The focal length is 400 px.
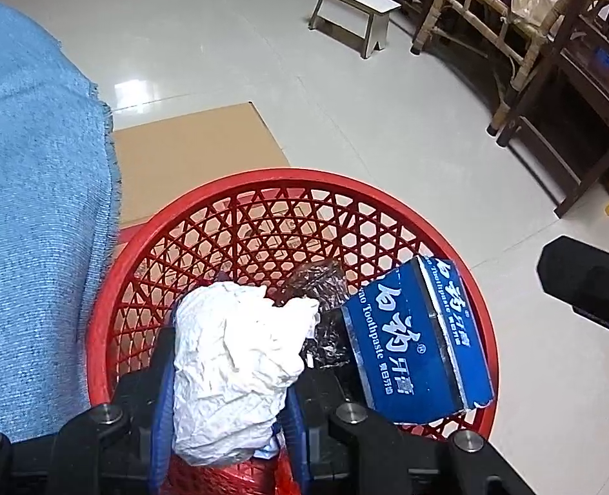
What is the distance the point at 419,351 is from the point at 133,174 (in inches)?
12.69

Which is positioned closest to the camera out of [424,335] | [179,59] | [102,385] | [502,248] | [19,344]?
[19,344]

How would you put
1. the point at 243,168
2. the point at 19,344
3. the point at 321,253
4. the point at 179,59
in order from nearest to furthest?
the point at 19,344, the point at 321,253, the point at 243,168, the point at 179,59

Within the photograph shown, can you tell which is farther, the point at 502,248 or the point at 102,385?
the point at 502,248

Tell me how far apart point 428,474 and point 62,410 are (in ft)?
0.46

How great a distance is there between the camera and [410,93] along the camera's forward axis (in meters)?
1.34

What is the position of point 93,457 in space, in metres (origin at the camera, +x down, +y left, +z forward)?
(0.040, 0.037, 0.058)

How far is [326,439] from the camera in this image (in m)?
0.08

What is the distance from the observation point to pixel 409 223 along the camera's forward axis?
27.1 centimetres

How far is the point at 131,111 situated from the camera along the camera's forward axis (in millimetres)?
1040

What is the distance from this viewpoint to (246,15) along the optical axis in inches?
56.66

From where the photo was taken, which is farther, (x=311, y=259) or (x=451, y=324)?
(x=311, y=259)

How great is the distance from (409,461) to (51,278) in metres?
0.15

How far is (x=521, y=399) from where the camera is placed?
0.82 metres

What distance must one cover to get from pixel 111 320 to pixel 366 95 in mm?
1258

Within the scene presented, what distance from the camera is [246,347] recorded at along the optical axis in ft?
0.31

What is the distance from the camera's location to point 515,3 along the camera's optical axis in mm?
1005

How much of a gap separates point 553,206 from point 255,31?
1280 millimetres

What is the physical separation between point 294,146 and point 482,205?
592 mm

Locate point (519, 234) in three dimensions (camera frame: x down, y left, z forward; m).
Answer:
(-0.034, -0.669, 1.092)

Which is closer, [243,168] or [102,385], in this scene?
[102,385]

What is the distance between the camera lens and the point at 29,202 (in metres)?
0.16

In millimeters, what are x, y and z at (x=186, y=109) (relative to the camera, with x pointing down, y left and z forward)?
(-408, 336, 1077)
